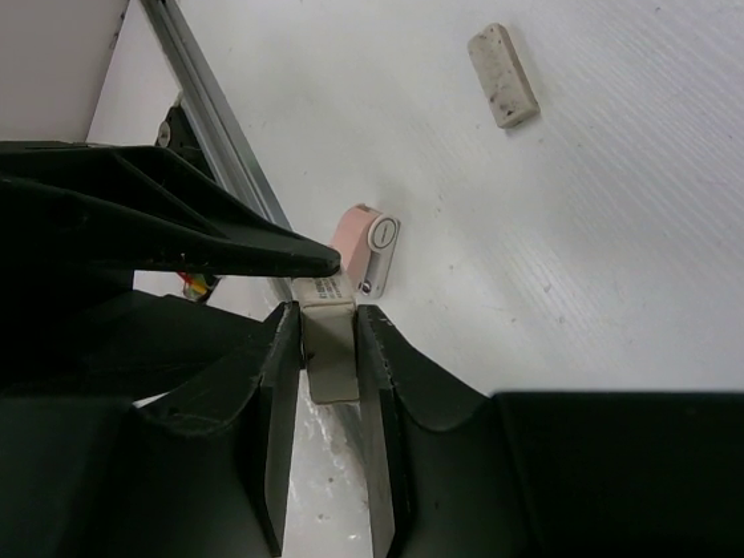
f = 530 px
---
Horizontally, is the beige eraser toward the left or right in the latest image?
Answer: right
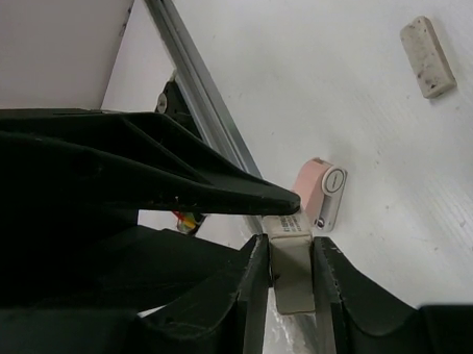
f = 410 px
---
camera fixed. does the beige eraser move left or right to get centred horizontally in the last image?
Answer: left
